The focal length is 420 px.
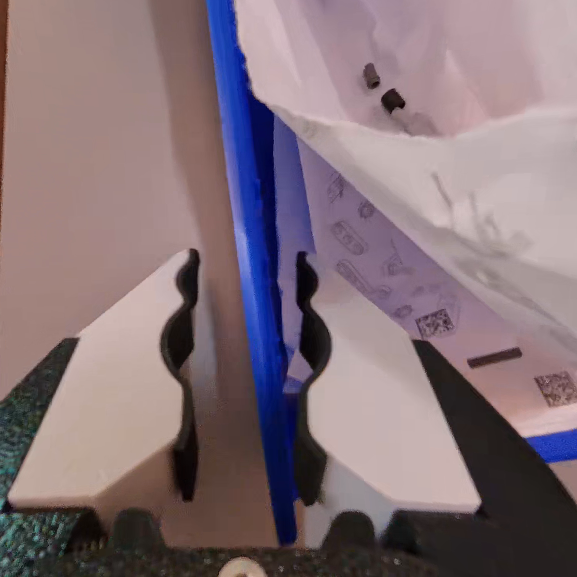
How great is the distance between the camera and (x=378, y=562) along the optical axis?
53 millimetres

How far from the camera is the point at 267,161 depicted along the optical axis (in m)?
0.17

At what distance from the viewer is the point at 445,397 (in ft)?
0.28

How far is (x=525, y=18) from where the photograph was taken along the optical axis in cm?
8.8

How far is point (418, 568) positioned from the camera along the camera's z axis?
0.05 meters

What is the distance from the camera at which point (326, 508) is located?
7.4 centimetres

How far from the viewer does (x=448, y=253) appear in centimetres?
8.2

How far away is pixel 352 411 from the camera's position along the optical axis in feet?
0.26

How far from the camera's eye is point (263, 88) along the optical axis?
82mm
